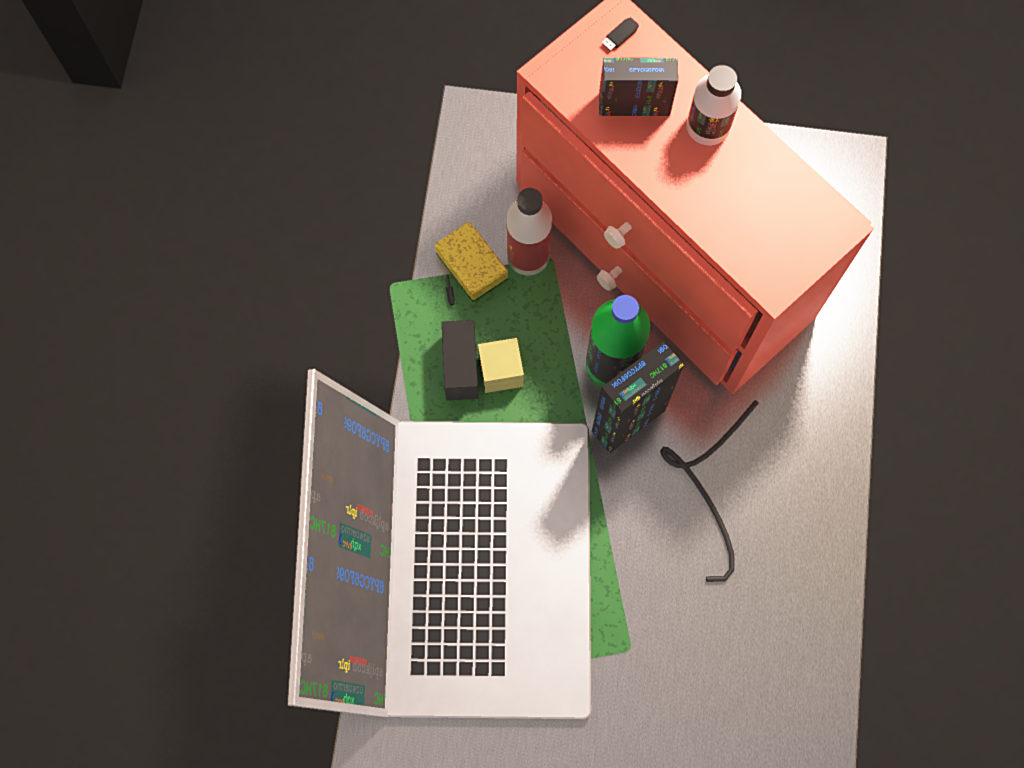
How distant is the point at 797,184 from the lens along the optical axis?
142.9 cm

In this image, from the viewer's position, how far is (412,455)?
63.35 inches

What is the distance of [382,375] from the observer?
254.4 centimetres

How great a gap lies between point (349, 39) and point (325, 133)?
0.746 ft

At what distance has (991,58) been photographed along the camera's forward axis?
275.6cm

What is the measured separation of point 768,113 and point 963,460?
817 millimetres

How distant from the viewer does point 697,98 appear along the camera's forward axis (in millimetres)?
1380

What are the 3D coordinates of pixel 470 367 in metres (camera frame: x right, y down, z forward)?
(-0.051, -0.020, 1.601)

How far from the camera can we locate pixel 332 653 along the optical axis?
1403 mm

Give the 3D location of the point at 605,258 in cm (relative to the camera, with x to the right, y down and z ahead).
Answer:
(11.8, -15.8, 163.3)

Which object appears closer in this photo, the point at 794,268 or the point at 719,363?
the point at 794,268

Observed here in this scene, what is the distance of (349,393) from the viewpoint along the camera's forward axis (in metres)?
1.501

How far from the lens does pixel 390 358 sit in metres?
2.554

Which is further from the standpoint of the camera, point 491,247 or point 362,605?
point 491,247

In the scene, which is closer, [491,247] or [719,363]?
[719,363]

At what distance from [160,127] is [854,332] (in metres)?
1.633

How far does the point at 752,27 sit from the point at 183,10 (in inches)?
48.10

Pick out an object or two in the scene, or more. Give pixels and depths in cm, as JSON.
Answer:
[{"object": "bottle", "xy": [616, 338], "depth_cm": 150.3}, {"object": "box", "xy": [459, 360], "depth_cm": 160.3}]
